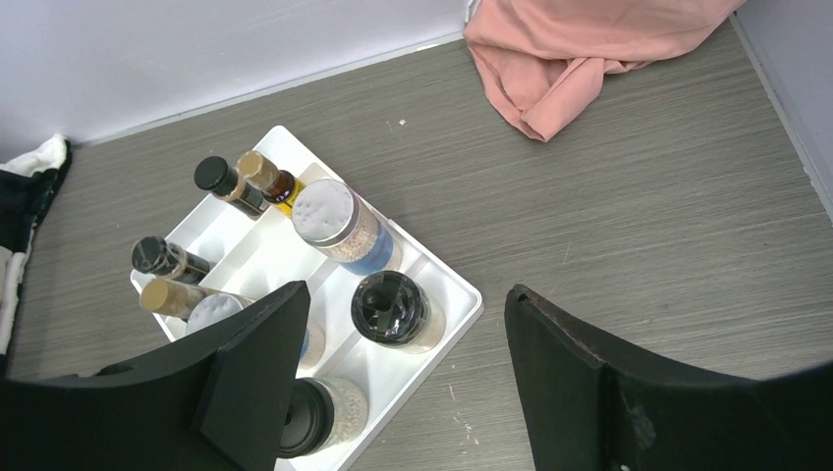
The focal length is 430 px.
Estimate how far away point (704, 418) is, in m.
0.048
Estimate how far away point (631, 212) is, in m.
0.439
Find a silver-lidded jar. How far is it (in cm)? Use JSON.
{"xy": [337, 223], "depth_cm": 34.5}
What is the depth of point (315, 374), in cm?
46.1
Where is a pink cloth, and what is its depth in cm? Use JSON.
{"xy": [547, 44], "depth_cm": 45.7}
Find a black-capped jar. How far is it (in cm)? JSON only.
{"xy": [397, 316], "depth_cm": 34.6}
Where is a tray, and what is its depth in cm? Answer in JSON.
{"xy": [264, 255], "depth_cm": 52.7}
